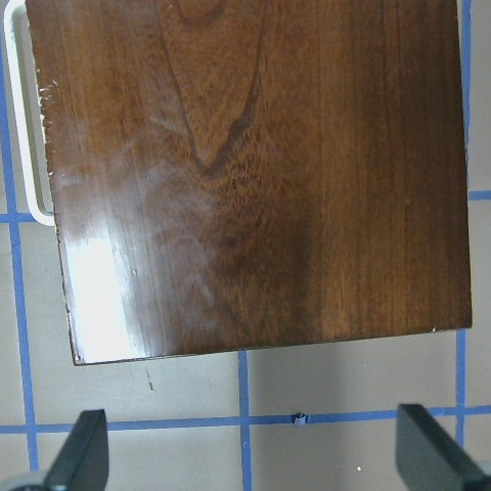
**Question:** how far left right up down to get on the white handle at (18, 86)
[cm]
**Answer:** left by 15.3; up by 15.2

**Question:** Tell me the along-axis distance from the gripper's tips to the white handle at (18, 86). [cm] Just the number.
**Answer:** 20.0

